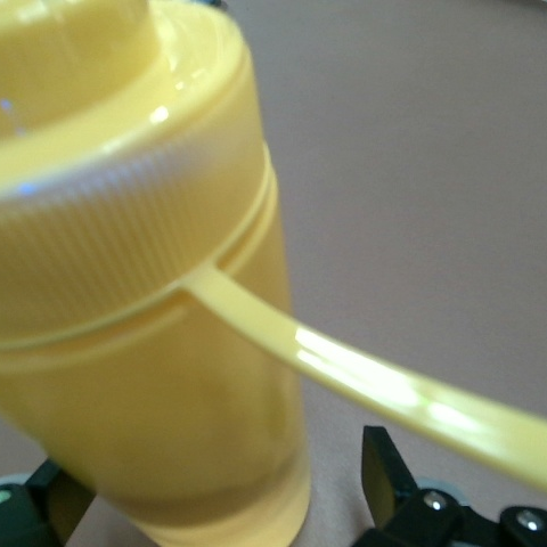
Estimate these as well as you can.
to point at the yellow mustard bottle near (84,162) how must the gripper move in left right and up down
Report lengths in centimetres. Count right and up as positive.
-1.6, 8.7
Depth of the yellow mustard bottle near (84,162) from the viewer, in centimetres?
6.3
